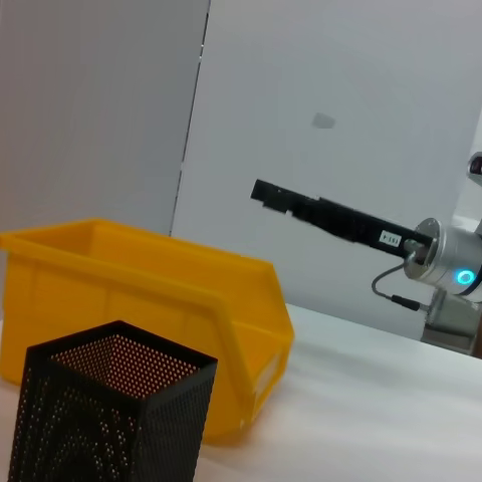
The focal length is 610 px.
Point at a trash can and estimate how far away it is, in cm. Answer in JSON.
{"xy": [154, 302], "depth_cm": 43.8}
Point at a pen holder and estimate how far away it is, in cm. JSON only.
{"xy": [113, 412], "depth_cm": 28.2}
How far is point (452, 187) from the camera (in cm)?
83.9
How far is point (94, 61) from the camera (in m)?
0.653
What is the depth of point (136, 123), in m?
0.758
